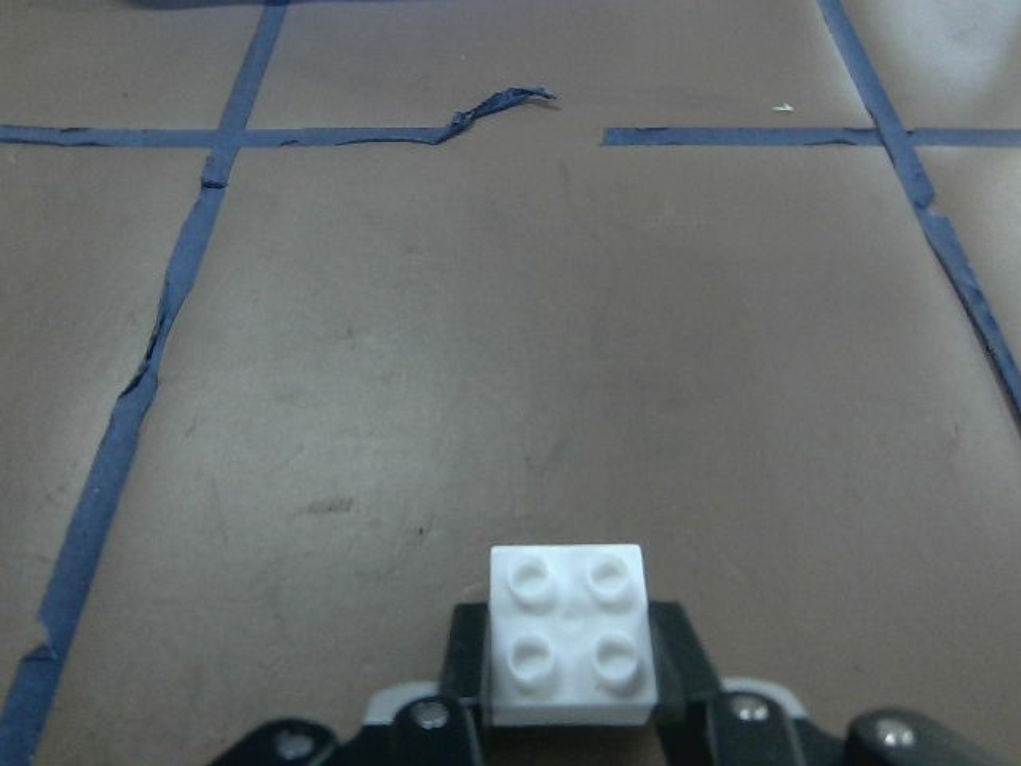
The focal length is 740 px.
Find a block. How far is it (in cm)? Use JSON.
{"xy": [568, 605], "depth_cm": 14.8}
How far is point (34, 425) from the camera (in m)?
0.197
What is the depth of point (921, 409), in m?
0.199
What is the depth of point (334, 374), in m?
0.207
